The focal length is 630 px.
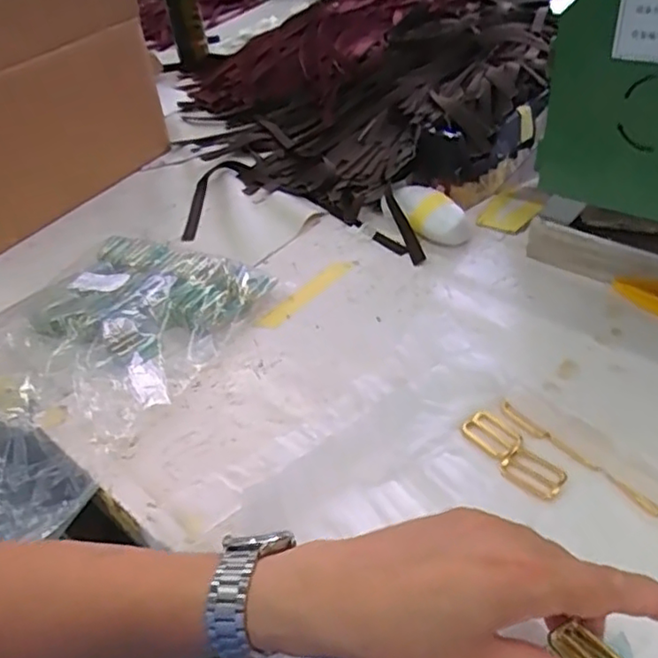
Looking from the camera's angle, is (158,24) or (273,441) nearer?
(273,441)

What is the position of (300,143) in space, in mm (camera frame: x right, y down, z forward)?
(-42, -273, 925)

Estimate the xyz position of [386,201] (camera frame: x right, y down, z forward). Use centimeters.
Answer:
(7.1, -15.6, 76.6)

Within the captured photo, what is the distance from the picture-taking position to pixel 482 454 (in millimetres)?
496

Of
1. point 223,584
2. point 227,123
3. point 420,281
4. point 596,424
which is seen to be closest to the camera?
point 223,584

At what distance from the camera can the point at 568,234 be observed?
650 millimetres

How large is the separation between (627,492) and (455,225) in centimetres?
35.5

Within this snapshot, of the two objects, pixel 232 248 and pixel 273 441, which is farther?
pixel 232 248

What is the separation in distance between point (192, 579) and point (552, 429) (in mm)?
308

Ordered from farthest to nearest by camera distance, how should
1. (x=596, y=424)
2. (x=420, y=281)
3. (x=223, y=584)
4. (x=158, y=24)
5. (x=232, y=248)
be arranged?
(x=158, y=24) → (x=232, y=248) → (x=420, y=281) → (x=596, y=424) → (x=223, y=584)

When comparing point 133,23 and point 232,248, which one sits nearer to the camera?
point 232,248

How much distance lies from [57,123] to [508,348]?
0.79 metres

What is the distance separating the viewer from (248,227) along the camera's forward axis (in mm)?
794

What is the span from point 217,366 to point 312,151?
1.429ft

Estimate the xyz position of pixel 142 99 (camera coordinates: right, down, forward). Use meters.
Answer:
(-0.326, -0.402, 1.100)

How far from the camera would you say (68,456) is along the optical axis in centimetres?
52.0

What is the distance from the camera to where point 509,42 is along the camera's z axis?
0.91 metres

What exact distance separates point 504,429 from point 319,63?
78.6 centimetres

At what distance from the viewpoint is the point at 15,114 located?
34.61 inches

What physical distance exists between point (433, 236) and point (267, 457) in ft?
1.11

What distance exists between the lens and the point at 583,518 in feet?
1.44

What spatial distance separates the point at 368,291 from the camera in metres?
0.68

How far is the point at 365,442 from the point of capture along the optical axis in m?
0.50
